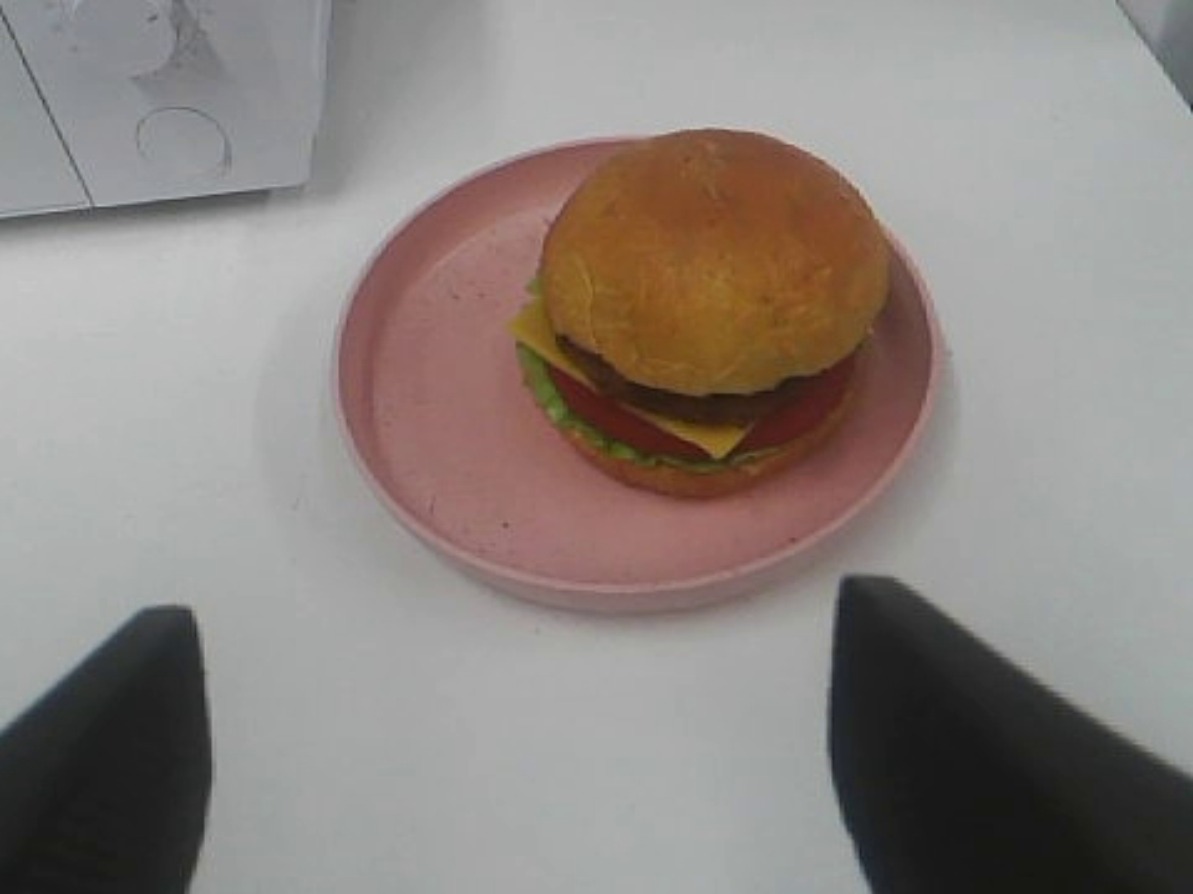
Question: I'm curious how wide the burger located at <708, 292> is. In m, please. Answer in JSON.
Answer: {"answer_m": 0.109}

